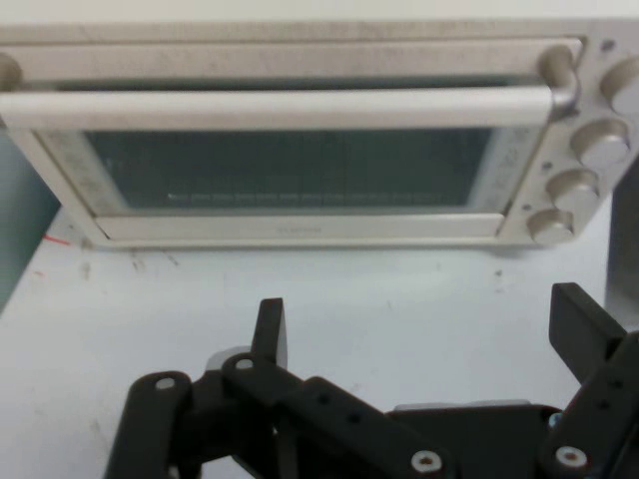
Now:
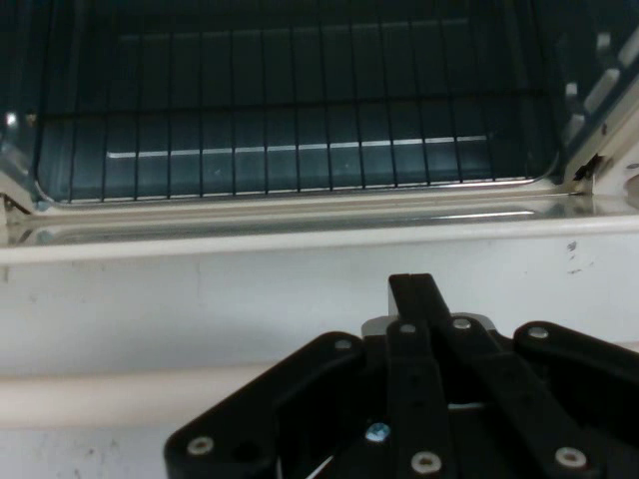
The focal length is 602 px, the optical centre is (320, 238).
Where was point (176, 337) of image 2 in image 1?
[210, 328]
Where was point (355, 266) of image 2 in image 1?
[342, 286]
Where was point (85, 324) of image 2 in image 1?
[146, 316]
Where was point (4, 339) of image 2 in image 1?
[88, 324]
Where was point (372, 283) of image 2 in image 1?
[353, 298]
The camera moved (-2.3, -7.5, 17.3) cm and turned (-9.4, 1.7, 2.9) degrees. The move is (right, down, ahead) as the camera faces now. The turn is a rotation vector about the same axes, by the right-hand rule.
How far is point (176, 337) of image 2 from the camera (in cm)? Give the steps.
In image 1: (210, 328)
Lens distortion: small
With the camera's turn undone = (210, 328) rotated by (9.4, -1.7, -2.9) degrees = (195, 235)
Shift in y = 235 - 337 = -102 px
Pixels from centre = 235 - 238 = -3 px
Depth = (focal length * move down - pixels from centre * move ahead) / shift = (602 * (-7.5) - (-3) * 17.3) / (-102) = (-4515 - (-51.9)) / (-102) = -4463.1 / (-102) = 43.8 cm
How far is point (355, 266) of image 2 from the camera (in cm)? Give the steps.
In image 1: (342, 286)
Lens distortion: small
With the camera's turn undone = (342, 286) rotated by (9.4, -1.7, -2.9) degrees = (324, 186)
Shift in y = 186 - 266 = -80 px
Pixels from centre = 186 - 238 = -52 px
Depth = (focal length * move down - pixels from centre * move ahead) / shift = (602 * (-7.5) - (-52) * 17.3) / (-80) = (-4515 - (-899.6)) / (-80) = -3615.4 / (-80) = 45.2 cm
